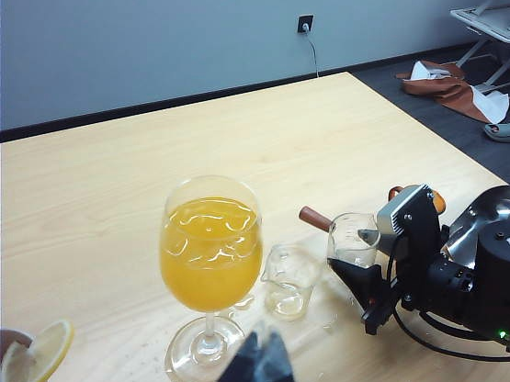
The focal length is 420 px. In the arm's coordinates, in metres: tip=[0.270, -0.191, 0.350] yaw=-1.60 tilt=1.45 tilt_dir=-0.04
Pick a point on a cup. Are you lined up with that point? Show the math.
Cup: at (290, 275)
Spot straight below the gripper: below the image
Error right in the image ≈ 0.018 m
Error up in the image ≈ 0.282 m
Image right, in the arm's axes = (cos(yaw), sin(yaw)) = (cos(-1.60), sin(-1.60)) = (-0.029, -1.000)
Image up, in the arm's axes = (-sin(yaw), cos(yaw)) = (1.000, -0.029)
Move = error right · image right + error up · image up = 0.018 · (-0.029, -1.000) + 0.282 · (1.000, -0.029) = (0.281, -0.026) m
New position = tip + move = (0.270, -0.191) + (0.281, -0.026) = (0.551, -0.217) m
Distance to move = √(0.281² + (-0.026)²) = 0.282 m
Lined up (within 0.02 m)? 0.282 ≥ 0.02, so no
